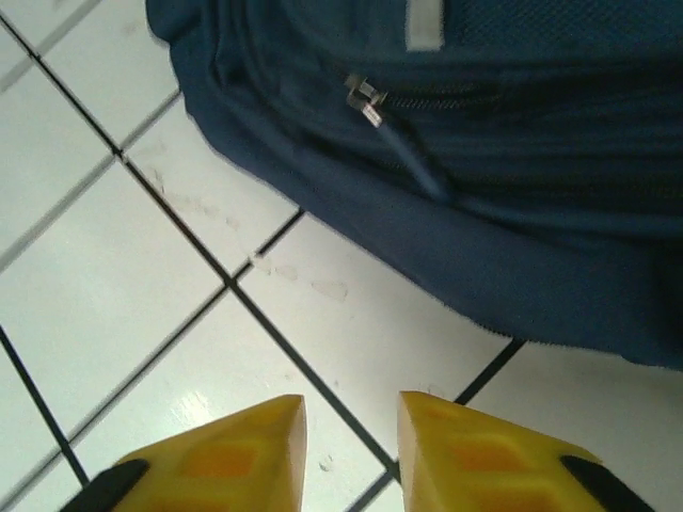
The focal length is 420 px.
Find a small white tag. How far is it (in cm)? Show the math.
Pixel: (432, 21)
Endpoints: (406, 25), (443, 25)
Size in pixels = 443 - 406 = 37 px
Actual size ≈ 1.0 cm
Distance = focal length * actual size / size in pixels = 420 * 1.0 / 37 = 11.4 cm
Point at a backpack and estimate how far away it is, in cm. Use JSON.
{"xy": [489, 143], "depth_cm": 11.9}
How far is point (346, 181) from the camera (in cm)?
13.5
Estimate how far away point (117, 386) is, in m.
0.182
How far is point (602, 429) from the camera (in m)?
0.140
